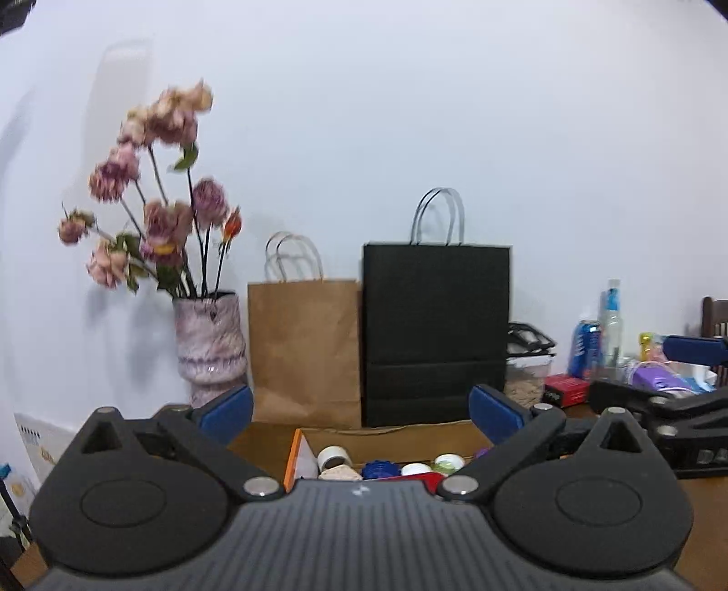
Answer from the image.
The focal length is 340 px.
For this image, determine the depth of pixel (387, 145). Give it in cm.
61.6 centimetres
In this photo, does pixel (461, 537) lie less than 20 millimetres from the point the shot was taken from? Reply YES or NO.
NO
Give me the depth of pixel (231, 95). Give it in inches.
22.9 inches
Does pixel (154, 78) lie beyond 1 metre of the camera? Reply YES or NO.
NO
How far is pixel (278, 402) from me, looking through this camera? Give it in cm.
60.2 centimetres
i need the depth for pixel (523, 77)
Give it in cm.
59.9 centimetres
